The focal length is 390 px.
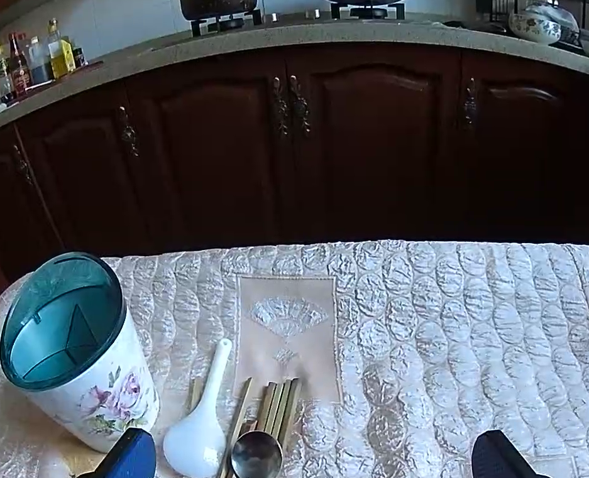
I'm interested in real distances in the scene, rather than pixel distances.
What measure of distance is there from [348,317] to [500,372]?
0.158 meters

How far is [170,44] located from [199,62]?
0.389 feet

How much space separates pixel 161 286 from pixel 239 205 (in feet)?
2.121

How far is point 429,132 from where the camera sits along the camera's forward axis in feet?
2.899

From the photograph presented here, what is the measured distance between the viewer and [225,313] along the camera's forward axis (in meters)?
0.390

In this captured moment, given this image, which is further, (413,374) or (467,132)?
(467,132)

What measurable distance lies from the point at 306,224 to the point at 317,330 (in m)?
0.700

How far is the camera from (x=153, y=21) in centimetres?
125.0

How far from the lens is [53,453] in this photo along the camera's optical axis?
0.275m

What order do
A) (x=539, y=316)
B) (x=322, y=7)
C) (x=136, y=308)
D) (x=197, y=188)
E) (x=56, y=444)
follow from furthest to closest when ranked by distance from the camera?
(x=322, y=7) > (x=197, y=188) > (x=136, y=308) > (x=539, y=316) > (x=56, y=444)

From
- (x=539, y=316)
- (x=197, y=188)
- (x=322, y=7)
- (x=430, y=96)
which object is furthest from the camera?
(x=322, y=7)

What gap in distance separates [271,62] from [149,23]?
2.569ft

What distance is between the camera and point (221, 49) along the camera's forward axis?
2.627ft

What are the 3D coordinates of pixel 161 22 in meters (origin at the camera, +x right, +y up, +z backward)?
(-0.494, 0.850, -1.254)

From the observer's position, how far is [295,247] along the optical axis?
0.419 metres

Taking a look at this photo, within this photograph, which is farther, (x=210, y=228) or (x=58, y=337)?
(x=210, y=228)

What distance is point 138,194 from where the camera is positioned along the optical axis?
1.037m

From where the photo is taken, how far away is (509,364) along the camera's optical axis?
31.2 cm

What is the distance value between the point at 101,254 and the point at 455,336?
44.39 inches

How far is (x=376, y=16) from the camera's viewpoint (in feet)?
3.182

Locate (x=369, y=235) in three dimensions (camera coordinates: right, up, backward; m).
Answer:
(0.206, 0.012, -1.059)

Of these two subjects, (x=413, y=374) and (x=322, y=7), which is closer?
(x=413, y=374)

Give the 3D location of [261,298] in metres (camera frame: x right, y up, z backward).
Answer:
(-0.033, -0.061, -0.393)
